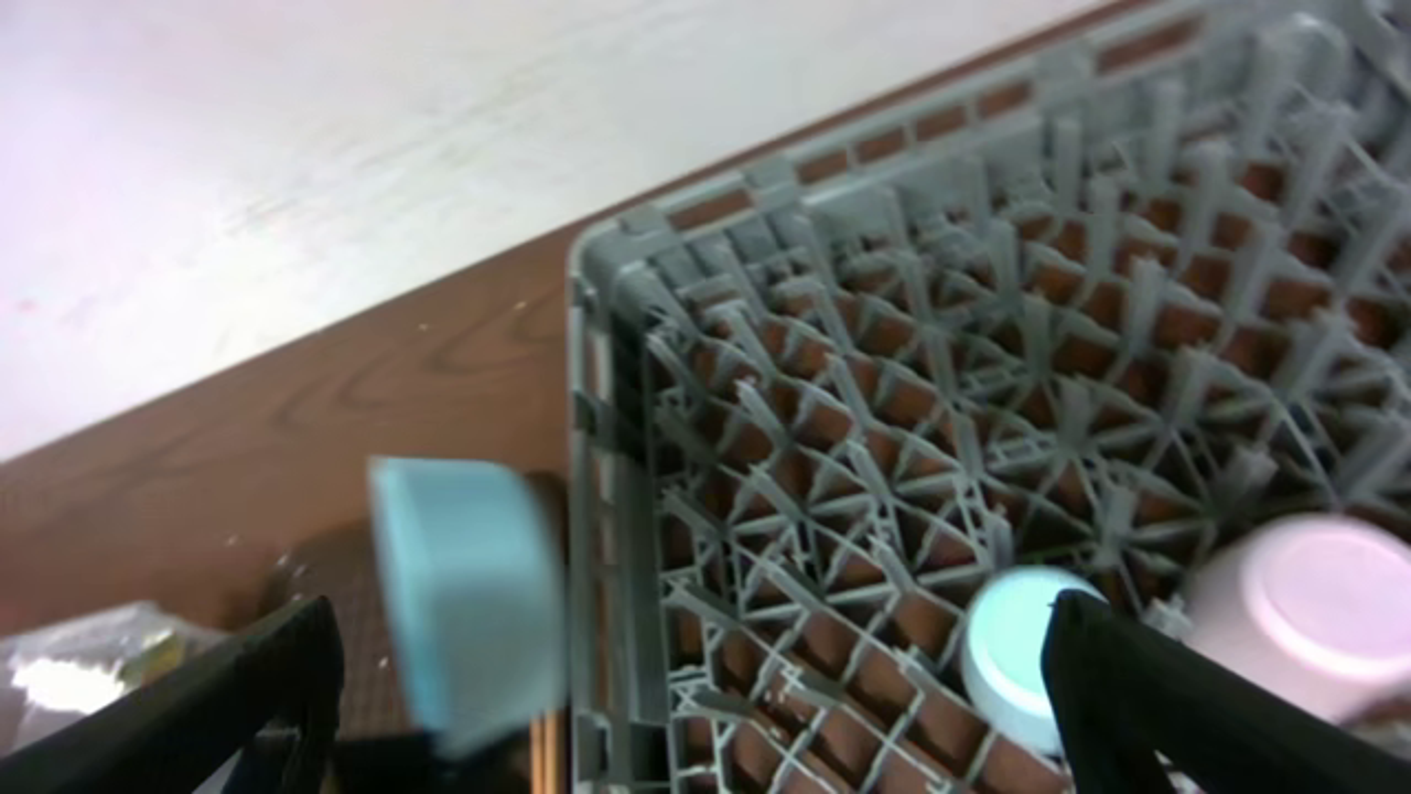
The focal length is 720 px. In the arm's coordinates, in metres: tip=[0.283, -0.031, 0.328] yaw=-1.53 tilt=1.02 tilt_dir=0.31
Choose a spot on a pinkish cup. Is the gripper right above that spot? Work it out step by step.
Pinkish cup: pixel (1301, 596)
Spot straight below the gripper: (964, 773)
Error right in the picture ≈ 0.133 m
Error up in the picture ≈ 0.050 m
Picture right, in the arm's axes = (cos(yaw), sin(yaw)) = (cos(-1.53), sin(-1.53)) = (0.041, -0.999)
Picture up, in the arm's axes = (-sin(yaw), cos(yaw)) = (0.999, 0.041)
Move = error right × picture right + error up × picture up = 0.133 × (0.041, -0.999) + 0.050 × (0.999, 0.041) = (0.055, -0.131) m
New position = tip + move = (0.283, -0.031) + (0.055, -0.131) = (0.338, -0.162) m
Length of the move = √(0.055² + (-0.131)²) = 0.142 m
Lined up (within 0.02 m)? 0.142 ≥ 0.02, so no
